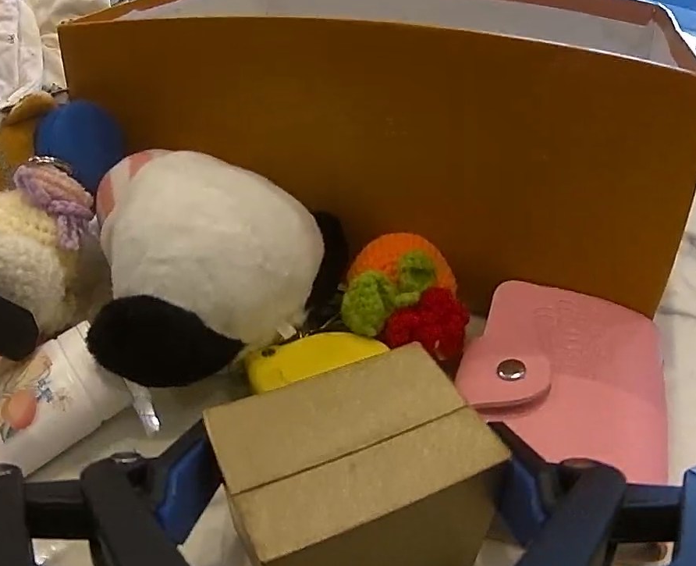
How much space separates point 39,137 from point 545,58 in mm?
212

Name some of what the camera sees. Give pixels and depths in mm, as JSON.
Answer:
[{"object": "white plush", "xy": [201, 245], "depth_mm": 186}, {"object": "box", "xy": [388, 144], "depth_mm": 219}, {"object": "small brown carton", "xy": [357, 464], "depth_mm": 108}, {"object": "wallet", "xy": [584, 378], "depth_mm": 189}, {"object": "printed tube", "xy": [14, 417], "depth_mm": 174}]

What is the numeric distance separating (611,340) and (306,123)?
0.14 meters

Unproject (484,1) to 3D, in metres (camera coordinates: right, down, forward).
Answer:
(0.093, -0.194, 0.361)

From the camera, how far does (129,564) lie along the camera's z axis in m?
0.06

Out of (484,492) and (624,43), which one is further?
(624,43)

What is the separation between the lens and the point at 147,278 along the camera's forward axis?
18.4 centimetres

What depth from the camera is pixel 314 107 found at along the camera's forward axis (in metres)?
0.22

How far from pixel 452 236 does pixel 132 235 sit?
12.3 cm

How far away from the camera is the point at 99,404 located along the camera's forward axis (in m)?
0.19

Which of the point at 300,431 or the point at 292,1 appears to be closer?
the point at 300,431

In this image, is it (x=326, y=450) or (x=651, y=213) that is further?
(x=651, y=213)

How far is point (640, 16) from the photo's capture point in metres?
0.32

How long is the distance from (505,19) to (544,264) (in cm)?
22.5

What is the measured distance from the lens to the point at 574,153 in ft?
0.63

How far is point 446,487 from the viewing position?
10.3cm

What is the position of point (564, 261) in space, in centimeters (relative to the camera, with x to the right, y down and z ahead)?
(8.4, -0.9, 21.6)

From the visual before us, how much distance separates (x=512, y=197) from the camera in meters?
0.21
